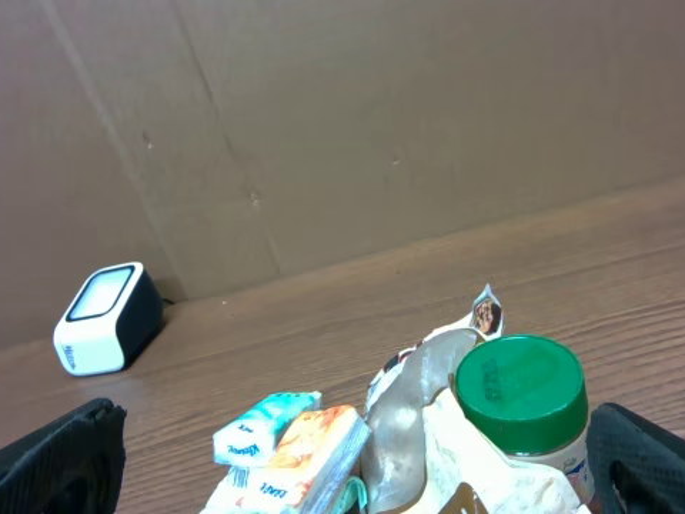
<question>If I'm looking through this camera, how far away is the spot at (80, 66)?</question>
<answer>0.558m</answer>
<question>If I'm looking through this camera, how far away is the spot at (326, 217)?</question>
<answer>0.620m</answer>
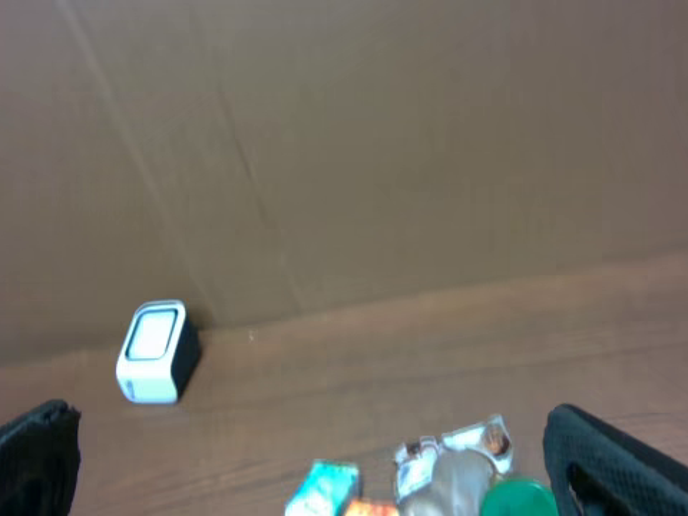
<question>If I'm looking through this camera, how far away is the spot at (207, 442)?</question>
<answer>0.575m</answer>
<question>If I'm looking through this camera, how far away is the spot at (513, 300)?</question>
<answer>0.658m</answer>
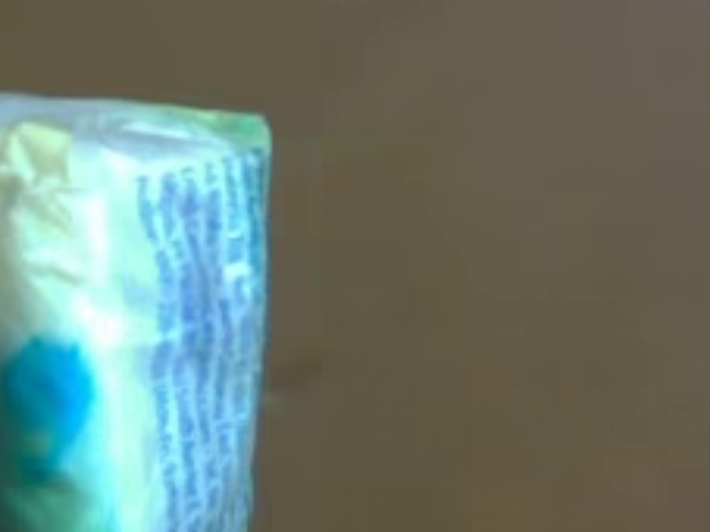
<question>If I'm looking through this camera, how far away is the spot at (486, 145)?</question>
<answer>0.219m</answer>
<question>If I'm looking through this camera, how far away is the spot at (383, 405)?</question>
<answer>0.239m</answer>
